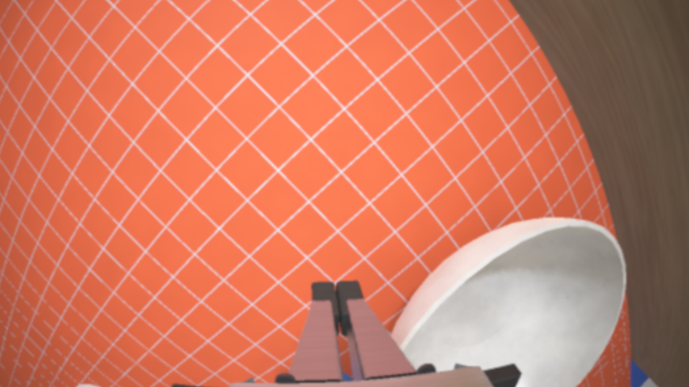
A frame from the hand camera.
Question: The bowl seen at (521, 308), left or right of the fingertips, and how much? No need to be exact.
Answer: Right: 167 mm.

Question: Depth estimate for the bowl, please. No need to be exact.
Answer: 222 mm.

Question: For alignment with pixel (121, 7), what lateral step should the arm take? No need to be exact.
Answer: Left: 132 mm.

